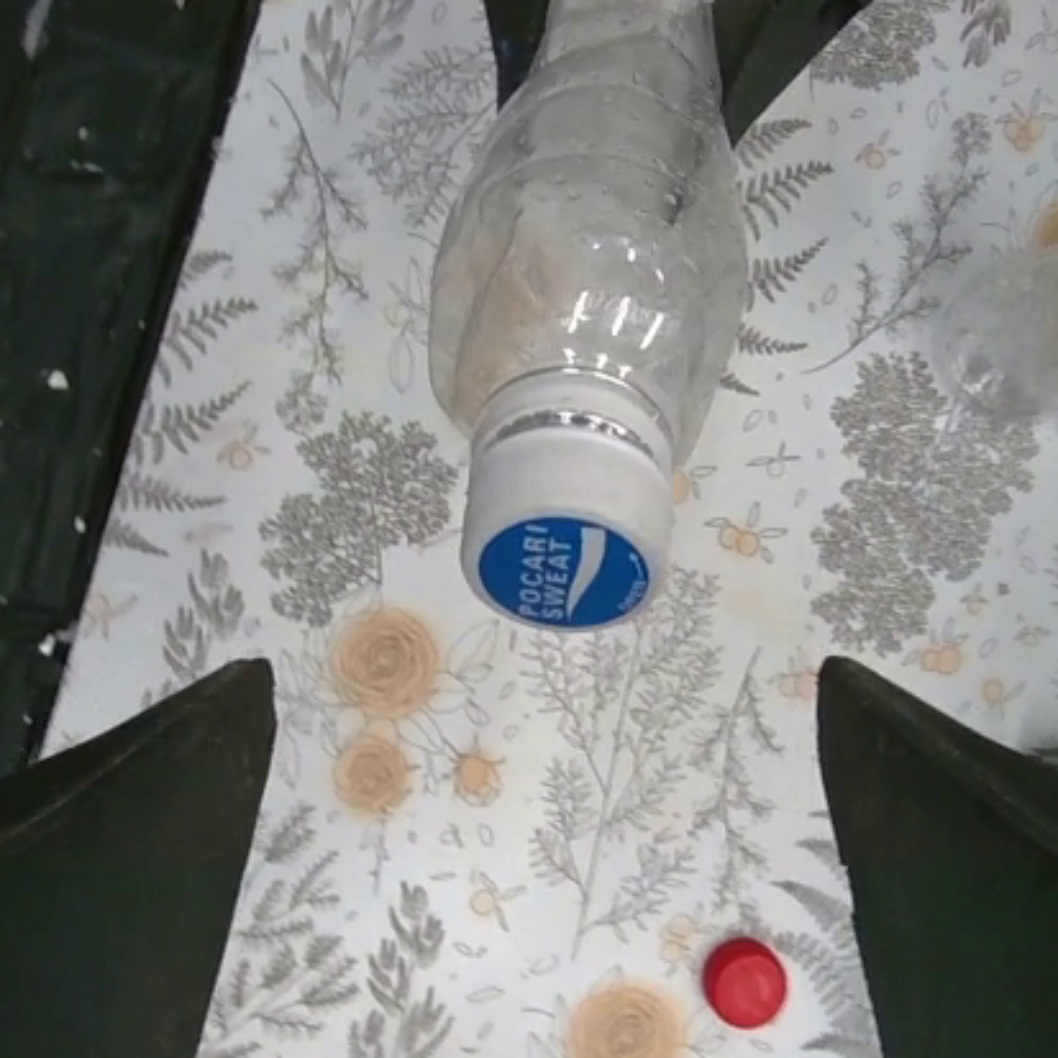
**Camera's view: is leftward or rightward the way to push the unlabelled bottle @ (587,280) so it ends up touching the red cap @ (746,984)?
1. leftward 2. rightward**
2.

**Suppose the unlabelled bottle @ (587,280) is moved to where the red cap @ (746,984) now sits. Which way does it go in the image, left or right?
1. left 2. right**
2.

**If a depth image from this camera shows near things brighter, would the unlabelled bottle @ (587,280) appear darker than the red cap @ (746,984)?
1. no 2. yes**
1.

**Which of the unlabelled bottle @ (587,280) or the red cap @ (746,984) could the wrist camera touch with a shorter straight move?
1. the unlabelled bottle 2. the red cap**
1.

